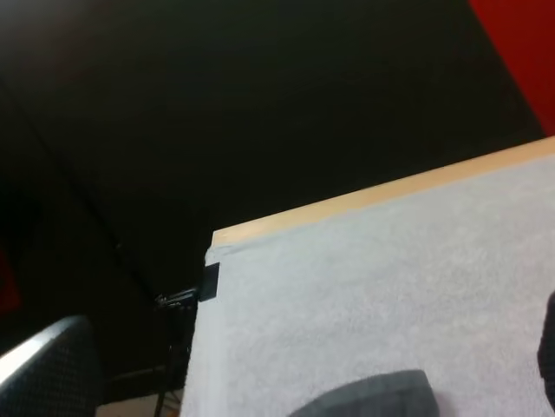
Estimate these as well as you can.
[request] If you measured from the camera, would pixel (364, 328) or the table @ (364, 202) be closer?
[reply] Pixel (364, 328)
[request] What is the Euclidean distance between the table @ (364, 202) and pixel (200, 162)?
[reply] 56.1 cm
[request] Order pixel (529, 253) and pixel (321, 180) by distance to the camera: which is closest?
[reply] Pixel (529, 253)
[request] I need to know if pixel (110, 82) is closer than 170 cm to the camera.
[reply] Yes
[request] Which is further into the scene, pixel (486, 219) or pixel (200, 162)?
[reply] Pixel (200, 162)
[request] Tell me the distance from the viewpoint to pixel (538, 154).
[reply] 66.7 cm
[request] So how far is pixel (529, 253) from pixel (321, 180)?
[reply] 63.8 cm
